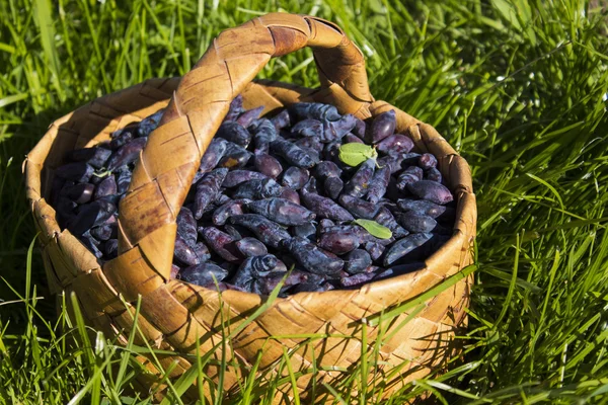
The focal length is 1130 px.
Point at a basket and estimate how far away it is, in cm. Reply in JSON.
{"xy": [172, 183], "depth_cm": 45.5}
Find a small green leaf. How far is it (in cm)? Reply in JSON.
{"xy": [356, 153], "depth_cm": 56.1}
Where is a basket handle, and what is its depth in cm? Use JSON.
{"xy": [212, 108], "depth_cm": 46.4}
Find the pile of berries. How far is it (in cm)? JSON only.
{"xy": [276, 199], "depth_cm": 52.3}
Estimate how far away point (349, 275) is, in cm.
50.4
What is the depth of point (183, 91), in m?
0.470
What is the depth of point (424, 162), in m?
0.558
